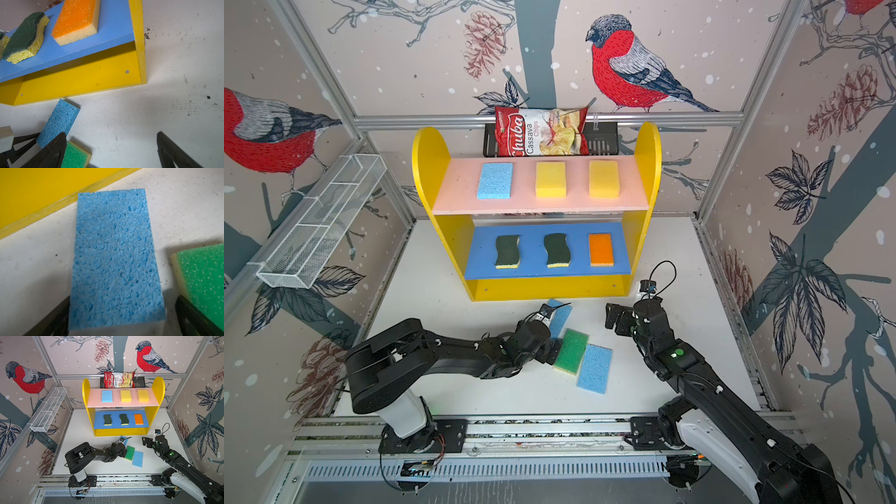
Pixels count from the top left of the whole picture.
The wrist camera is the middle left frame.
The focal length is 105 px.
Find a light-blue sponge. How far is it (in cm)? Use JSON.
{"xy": [114, 254], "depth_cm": 9.9}
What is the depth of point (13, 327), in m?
0.093
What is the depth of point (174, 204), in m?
0.129
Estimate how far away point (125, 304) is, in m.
0.084
